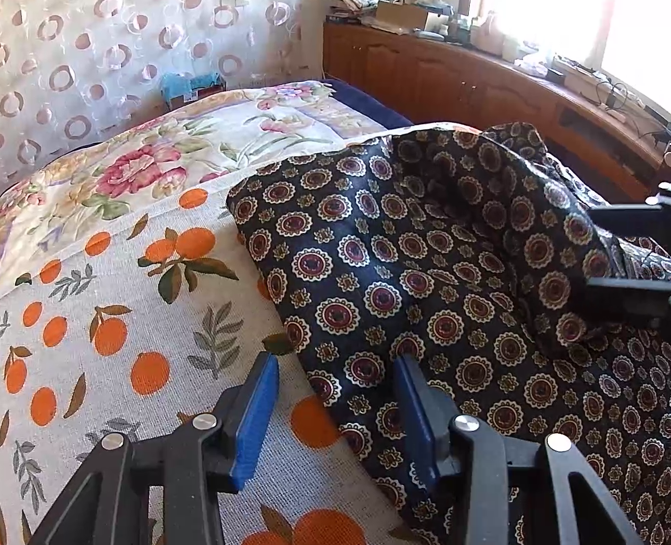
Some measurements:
Which is further into the scene, the spot at (299, 63) or the orange-fruit printed cover at (100, 351)? Tell me briefly.
The more distant is the spot at (299, 63).
what's the real distance the brown wooden cabinet at (448, 76) to the orange-fruit printed cover at (100, 351)
Tell me briefly.
Best guess: 149.2 centimeters.
Depth order question: does the spot at (76, 333) come after the brown wooden cabinet at (448, 76) going away from the camera? Reply YES or NO.
NO.
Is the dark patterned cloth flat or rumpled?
Partly flat, rumpled at one end
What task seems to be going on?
Handling or folding fabric
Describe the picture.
Black gripper jaws with blue pads reach over a dark medallion-print cloth lying on a fruit-printed cover, with a floral cover, a patterned backdrop and a long wooden cabinet behind.
